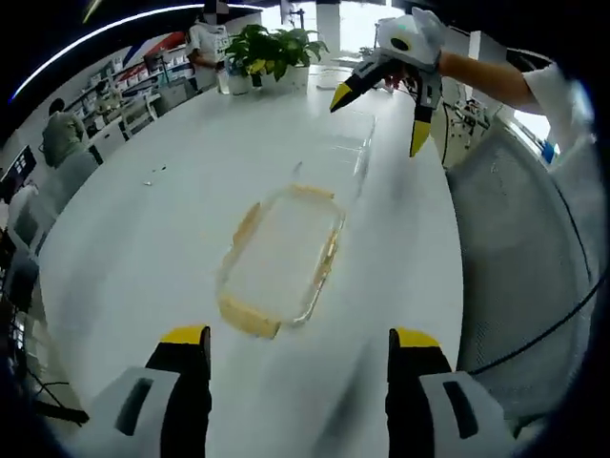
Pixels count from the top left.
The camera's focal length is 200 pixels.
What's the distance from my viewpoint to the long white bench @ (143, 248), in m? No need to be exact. 0.24 metres.
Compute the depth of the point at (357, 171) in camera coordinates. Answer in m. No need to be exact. That's 0.32 metres.
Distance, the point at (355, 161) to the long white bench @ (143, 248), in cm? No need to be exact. 38 centimetres
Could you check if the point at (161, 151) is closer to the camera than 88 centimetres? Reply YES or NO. YES
